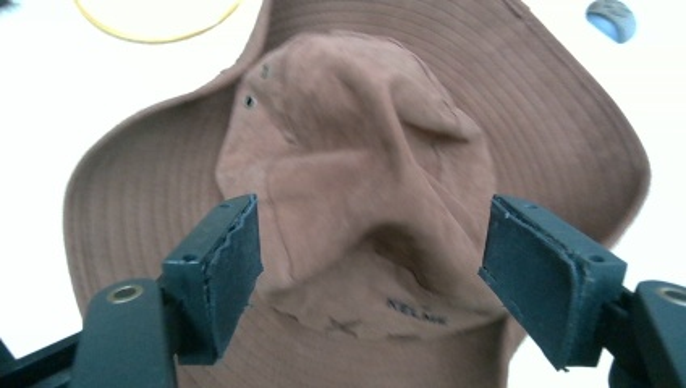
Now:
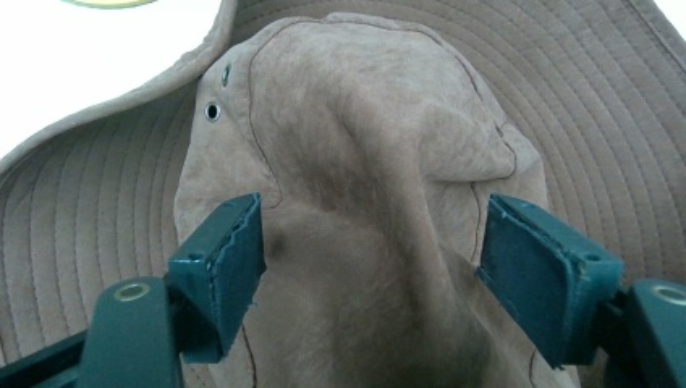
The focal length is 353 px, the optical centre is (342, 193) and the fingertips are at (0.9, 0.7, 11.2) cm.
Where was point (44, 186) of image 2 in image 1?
[120, 162]
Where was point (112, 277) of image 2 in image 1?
[164, 235]
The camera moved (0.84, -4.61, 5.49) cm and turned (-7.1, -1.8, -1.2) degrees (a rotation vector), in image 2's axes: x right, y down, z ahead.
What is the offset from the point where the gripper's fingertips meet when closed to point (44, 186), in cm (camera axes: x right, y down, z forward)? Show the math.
Match in image 1: (120, 162)
Lens distortion: small
Corrected for the turn = (120, 162) rotated by (7.1, 1.8, 1.2) degrees = (132, 114)
Parallax in x = 132 − 44 = 88 px
Pixels from centre = 132 − 342 = -210 px
Depth = (focal length × move right − pixels from centre × move ahead) ÷ parallax = (353 × 0.84 − (-210) × 5.49) ÷ 88 = (296.52 − (-1152.9)) ÷ 88 = 1449.42 ÷ 88 = 16.5 cm
Right of the camera ≈ -14.1 cm
Down from the camera ≈ -0.3 cm
Offset = (right, down, depth) − fingertips = (-14.1, -0.3, 16.5) − (0.9, 0.7, 11.2) = (-15.0, -1.0, 5.3) cm
Is that point where the fingertips would close? no
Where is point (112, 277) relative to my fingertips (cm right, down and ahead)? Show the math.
Match in image 1: (164, 235)
Lens distortion: small
Corrected for the turn = (164, 235) rotated by (7.1, 1.8, 1.2) degrees = (178, 187)
Parallax in y = 187 − 277 = -90 px
Pixels from centre = 187 − 193 = -6 px
Depth = (focal length × move down − pixels from centre × move ahead) ÷ parallax = (353 × (-4.61) − (-6) × 5.49) ÷ (-90) = (-1627.33 − (-32.94)) ÷ (-90) = -1594.39 ÷ (-90) = 17.7 cm
Right of the camera = (x − centre x) × depth ÷ focal length = (112 − 342) × 17.7 ÷ 353 = -11.5 cm
Down from the camera = (y − centre y) × depth ÷ focal length = (277 − 193) × 17.7 ÷ 353 = 4.2 cm
Offset = (right, down, depth) − fingertips = (-11.5, 4.2, 17.7) − (0.9, 0.7, 11.2) = (-12.4, 3.5, 6.5) cm
Is that point where the fingertips would close? no
